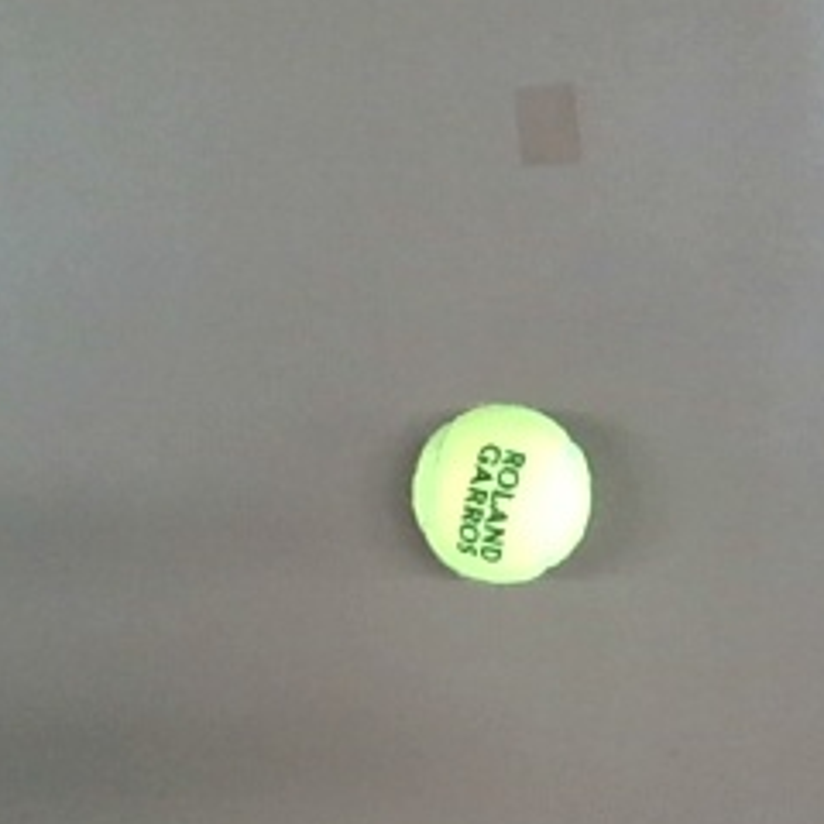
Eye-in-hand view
Teleop here, how wide is the tennis ball so I can set the jaws, in inches? Leave out the unit.
2.6
Depth to the tennis ball, please. Report lengths in inches. Leave out the unit.
19.2
